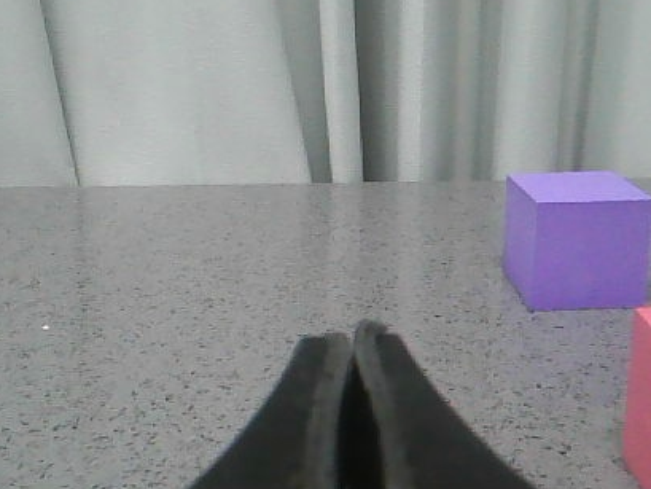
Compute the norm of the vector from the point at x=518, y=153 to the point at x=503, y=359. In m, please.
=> That's roughly 0.344 m.
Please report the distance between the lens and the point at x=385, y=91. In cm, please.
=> The point at x=385, y=91 sits about 66.4 cm away.
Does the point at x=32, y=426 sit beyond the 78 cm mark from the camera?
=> no
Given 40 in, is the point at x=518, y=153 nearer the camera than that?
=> yes
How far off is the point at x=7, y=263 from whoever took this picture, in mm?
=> The point at x=7, y=263 sits about 499 mm away.
